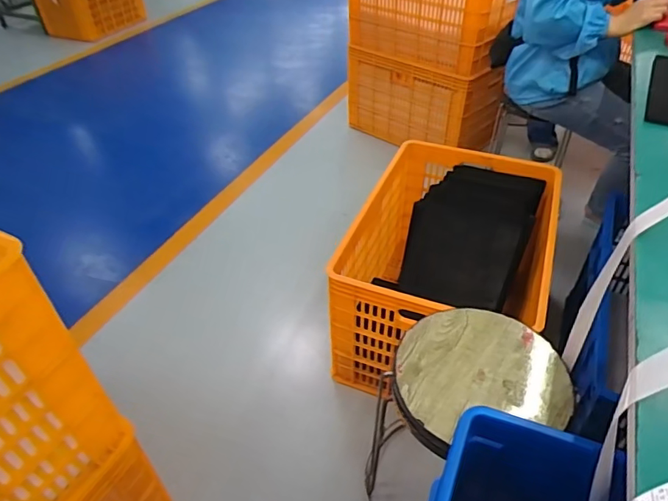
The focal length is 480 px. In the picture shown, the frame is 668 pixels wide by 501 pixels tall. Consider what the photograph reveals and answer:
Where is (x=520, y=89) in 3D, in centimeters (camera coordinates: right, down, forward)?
(54.9, -47.4, 139.8)

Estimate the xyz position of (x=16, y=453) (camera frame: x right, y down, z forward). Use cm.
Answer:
(-41.4, 26.6, 62.1)

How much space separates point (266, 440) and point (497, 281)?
884 millimetres

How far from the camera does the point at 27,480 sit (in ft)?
2.122

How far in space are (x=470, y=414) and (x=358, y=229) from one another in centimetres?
63.3

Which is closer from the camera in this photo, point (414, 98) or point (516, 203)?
point (516, 203)

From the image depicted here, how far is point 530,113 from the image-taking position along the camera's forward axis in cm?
143.8

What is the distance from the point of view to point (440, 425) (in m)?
0.725

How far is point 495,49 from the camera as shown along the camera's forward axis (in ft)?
4.728

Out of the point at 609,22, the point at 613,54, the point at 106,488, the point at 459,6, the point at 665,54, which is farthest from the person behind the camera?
the point at 459,6

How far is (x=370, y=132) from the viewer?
7.140ft

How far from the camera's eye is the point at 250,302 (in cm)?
212.5

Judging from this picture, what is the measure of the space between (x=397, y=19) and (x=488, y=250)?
109.7 cm

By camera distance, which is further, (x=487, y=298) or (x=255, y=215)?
(x=255, y=215)

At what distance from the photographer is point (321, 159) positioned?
7.135ft

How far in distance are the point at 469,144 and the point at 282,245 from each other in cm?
91.1

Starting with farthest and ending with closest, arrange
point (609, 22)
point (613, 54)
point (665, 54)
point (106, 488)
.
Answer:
1. point (613, 54)
2. point (609, 22)
3. point (665, 54)
4. point (106, 488)

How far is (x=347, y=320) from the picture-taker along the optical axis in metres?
1.111

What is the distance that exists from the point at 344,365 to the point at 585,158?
106.7 cm

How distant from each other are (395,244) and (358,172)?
78.7 centimetres

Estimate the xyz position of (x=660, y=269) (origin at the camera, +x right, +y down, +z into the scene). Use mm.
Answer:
(394, 23, 573)

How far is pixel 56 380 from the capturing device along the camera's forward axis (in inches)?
24.93

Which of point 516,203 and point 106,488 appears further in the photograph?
point 516,203
